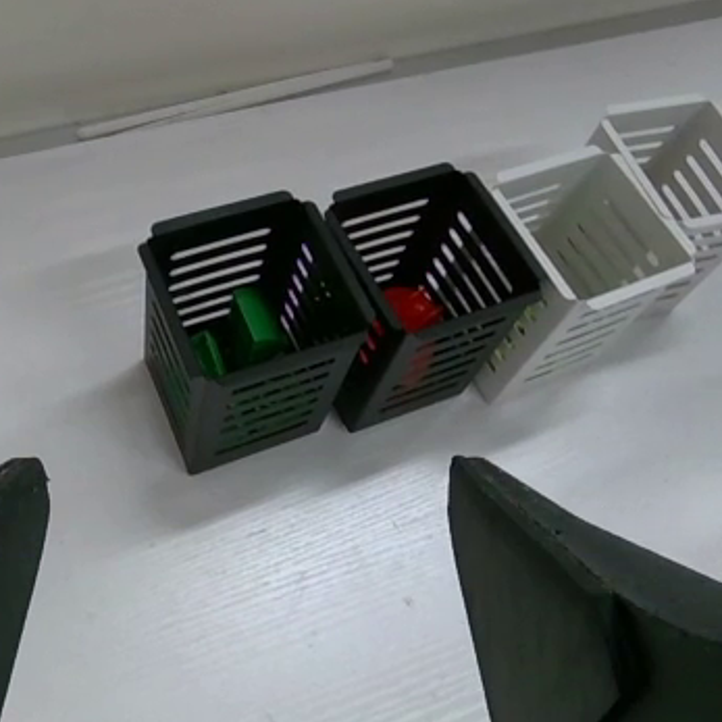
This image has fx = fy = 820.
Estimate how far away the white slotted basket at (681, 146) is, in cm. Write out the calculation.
Real size ≈ 9.8 cm
Edges: (661, 100), (721, 262)
Size in the image = √((721 − 661)² + (262 − 100)²) = 173 px
Depth = focal length × real size ÷ size in the image = 820 × 9.8 ÷ 173 = 46.5 cm
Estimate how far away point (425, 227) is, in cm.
43.1
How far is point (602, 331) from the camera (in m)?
0.432
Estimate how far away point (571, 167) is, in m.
0.420
